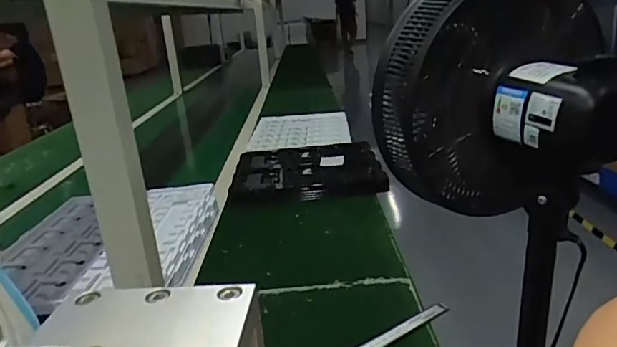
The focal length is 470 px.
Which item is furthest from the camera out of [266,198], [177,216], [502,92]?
[266,198]

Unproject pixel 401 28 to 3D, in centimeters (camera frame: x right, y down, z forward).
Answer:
(11.9, -18.5, 60.3)

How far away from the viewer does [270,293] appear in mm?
622

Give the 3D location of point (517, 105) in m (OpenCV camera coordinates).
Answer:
(0.243, -0.079, 0.550)

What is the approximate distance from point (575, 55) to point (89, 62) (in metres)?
0.682

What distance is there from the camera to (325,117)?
1484mm

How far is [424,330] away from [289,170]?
0.544 metres

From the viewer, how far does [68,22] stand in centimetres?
40.8

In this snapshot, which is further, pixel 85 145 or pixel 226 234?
pixel 226 234

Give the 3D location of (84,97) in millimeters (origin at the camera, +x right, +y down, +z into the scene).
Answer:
(-206, -70, 435)

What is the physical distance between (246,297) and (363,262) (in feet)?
1.787

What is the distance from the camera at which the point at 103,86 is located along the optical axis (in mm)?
430

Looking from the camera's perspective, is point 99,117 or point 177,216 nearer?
point 99,117

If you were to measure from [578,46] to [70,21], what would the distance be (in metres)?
0.685

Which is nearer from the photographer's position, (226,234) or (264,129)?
(226,234)

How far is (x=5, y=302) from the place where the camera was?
0.365 meters

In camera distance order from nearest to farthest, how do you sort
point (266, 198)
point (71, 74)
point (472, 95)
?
point (71, 74) → point (472, 95) → point (266, 198)

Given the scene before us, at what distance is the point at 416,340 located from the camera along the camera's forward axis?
1.688 ft

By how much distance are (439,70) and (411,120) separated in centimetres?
7.1

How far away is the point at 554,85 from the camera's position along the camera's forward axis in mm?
518

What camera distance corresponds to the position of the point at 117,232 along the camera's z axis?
48.3 cm

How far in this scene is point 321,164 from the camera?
104.2cm

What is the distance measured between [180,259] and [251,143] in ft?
2.404
